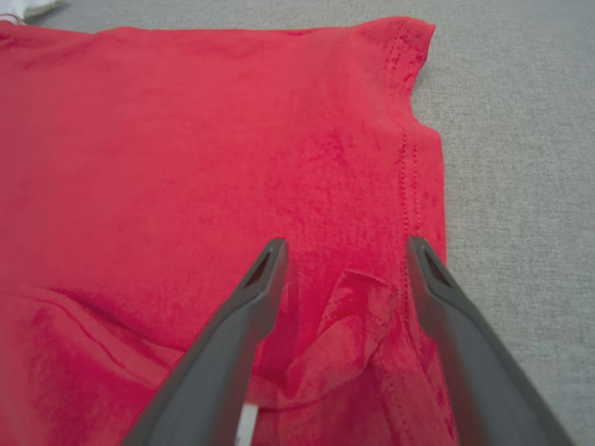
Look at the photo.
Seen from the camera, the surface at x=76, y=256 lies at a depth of 14.4 centimetres.
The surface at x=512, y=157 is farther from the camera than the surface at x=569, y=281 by 2.6 centimetres.
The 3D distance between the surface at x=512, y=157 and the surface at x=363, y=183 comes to 8.2 centimetres.
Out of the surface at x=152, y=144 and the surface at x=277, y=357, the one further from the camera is the surface at x=152, y=144.
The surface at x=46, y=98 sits 18.4 centimetres from the camera.
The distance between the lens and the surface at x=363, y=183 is 13.0 centimetres.
